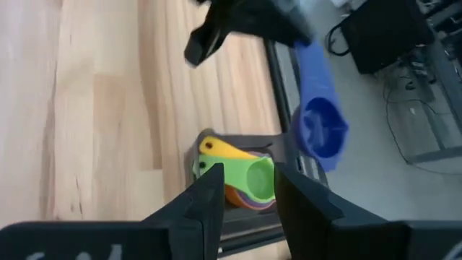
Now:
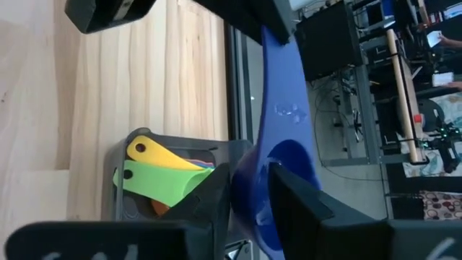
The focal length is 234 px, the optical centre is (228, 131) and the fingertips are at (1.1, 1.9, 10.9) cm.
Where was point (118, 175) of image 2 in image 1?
[195, 167]
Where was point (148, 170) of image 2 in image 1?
[216, 160]
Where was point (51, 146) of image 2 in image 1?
[149, 153]
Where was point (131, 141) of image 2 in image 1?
[201, 141]
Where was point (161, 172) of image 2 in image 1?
[226, 161]
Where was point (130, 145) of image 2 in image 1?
[201, 144]
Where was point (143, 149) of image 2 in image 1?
[211, 146]
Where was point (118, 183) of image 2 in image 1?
[196, 172]
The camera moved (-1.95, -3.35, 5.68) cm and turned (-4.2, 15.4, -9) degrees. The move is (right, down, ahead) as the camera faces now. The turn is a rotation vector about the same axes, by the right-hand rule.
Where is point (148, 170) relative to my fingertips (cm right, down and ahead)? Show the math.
Same point in image 1: (216, 160)
Lens distortion: small
Corrected for the turn = (216, 160) rotated by (4.2, -15.4, 9) degrees = (148, 136)
Parallax in y = 136 - 170 = -34 px
Pixels from centre = 136 - 131 = 5 px
Depth = (focal length * move down - pixels from centre * move ahead) / parallax = (234 * (-3.35) - 5 * 5.68) / (-34) = (-783.9 - 28.4) / (-34) = -812.3 / (-34) = 23.9 cm
Right of the camera = (x - centre x) * depth / focal length = (148 - 228) * 23.9 / 234 = -8.2 cm
Down from the camera = (y - centre y) * depth / focal length = (170 - 131) * 23.9 / 234 = 4.0 cm
From the fingertips = (right, down, depth) - fingertips = (-8.2, 4.0, 23.9) - (1.1, 1.9, 10.9) = (-9.3, 2.1, 13.0) cm
Is that point where the fingertips would close? no
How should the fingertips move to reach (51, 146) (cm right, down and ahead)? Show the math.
Same point in image 1: (149, 153)
Lens distortion: small
Corrected for the turn = (149, 153) rotated by (4.2, -15.4, 9) degrees = (69, 118)
Parallax in y = 118 - 146 = -28 px
Pixels from centre = 118 - 131 = -13 px
Depth = (focal length * move down - pixels from centre * move ahead) / parallax = (234 * (-3.35) - (-13) * 5.68) / (-28) = (-783.9 - (-73.84)) / (-28) = -710.06 / (-28) = 25.4 cm
Right of the camera ~ -19.5 cm
Down from the camera ~ 1.6 cm
From the fingertips = (right, down, depth) - fingertips = (-19.5, 1.6, 25.4) - (1.1, 1.9, 10.9) = (-20.6, -0.3, 14.5) cm
Is that point where the fingertips would close? no
